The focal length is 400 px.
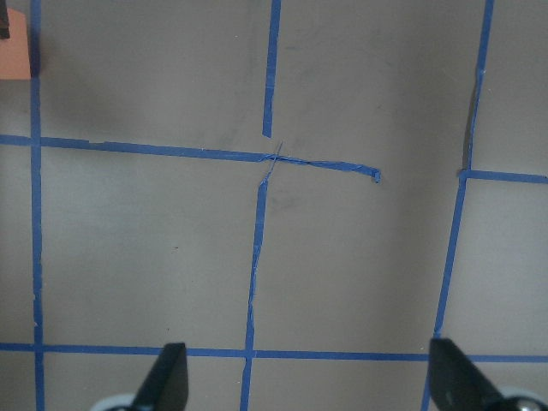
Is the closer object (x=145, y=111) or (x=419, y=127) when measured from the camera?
(x=145, y=111)

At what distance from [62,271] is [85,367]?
0.121 metres

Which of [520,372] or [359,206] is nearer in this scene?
[359,206]

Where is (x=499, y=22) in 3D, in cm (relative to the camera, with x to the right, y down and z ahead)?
(25.1, -20.5, 44.1)

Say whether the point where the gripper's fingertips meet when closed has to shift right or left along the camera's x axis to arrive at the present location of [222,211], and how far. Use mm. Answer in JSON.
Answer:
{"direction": "left", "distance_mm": 72}

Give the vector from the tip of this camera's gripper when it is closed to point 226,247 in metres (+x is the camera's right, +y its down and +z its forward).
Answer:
(-0.068, -0.011, 0.298)

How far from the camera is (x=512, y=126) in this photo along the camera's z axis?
18.25 inches

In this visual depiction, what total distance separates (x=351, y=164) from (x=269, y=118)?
10.7 centimetres

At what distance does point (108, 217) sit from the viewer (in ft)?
1.443

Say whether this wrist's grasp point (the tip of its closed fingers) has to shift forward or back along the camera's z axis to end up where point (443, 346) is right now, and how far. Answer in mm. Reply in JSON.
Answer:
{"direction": "back", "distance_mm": 25}

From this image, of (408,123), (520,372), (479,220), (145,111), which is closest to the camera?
(145,111)

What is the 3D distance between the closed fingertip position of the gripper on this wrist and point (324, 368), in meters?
0.369

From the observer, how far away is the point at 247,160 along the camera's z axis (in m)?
0.443

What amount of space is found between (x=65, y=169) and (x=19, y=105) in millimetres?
79

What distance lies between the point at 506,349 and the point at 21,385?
602mm

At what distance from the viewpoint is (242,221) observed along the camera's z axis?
1.492 ft

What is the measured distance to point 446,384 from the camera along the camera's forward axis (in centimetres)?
13.0

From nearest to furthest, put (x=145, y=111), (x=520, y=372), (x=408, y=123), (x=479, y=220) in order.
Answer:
(x=145, y=111) < (x=408, y=123) < (x=479, y=220) < (x=520, y=372)

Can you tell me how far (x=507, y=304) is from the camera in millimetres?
504

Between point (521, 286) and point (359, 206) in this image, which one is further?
point (521, 286)

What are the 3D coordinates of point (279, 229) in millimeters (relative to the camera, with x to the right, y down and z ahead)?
(5, 26, 460)

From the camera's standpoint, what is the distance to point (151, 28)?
411 millimetres

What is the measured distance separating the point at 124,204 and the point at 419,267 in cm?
35.4

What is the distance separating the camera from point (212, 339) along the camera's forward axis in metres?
0.477

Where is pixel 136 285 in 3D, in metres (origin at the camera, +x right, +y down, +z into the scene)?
(-0.159, 0.091, 0.456)

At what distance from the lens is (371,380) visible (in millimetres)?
506

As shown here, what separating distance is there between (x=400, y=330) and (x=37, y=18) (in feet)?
1.758
